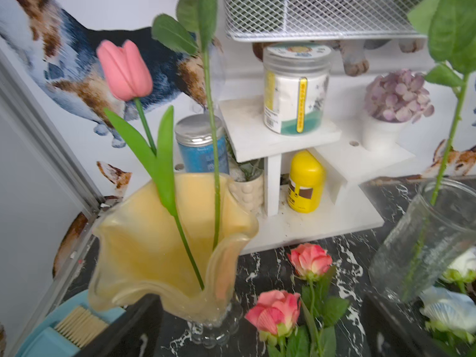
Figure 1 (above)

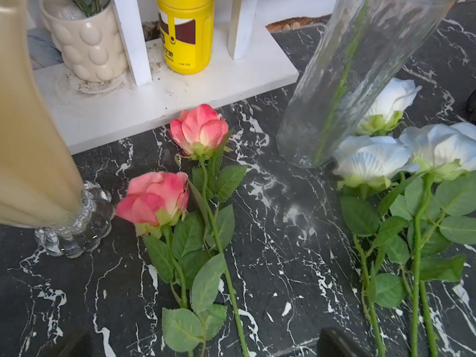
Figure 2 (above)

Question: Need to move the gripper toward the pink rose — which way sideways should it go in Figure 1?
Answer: right

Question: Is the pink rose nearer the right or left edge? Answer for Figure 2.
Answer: left

